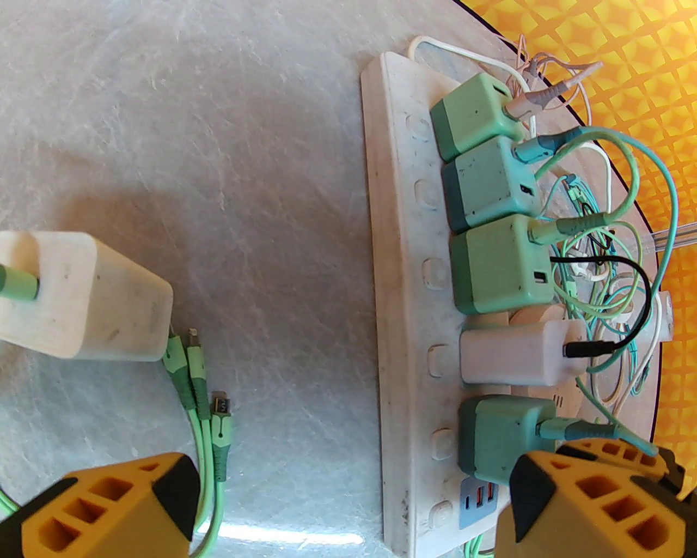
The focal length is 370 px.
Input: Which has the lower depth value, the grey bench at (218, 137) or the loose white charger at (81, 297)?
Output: The loose white charger
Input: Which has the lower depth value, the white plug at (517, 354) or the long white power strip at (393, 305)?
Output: The white plug
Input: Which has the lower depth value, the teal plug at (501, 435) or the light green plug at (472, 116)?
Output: The teal plug
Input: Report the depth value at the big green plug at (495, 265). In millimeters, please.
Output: ~157 mm
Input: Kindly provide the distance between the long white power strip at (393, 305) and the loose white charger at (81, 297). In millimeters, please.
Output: ~137 mm
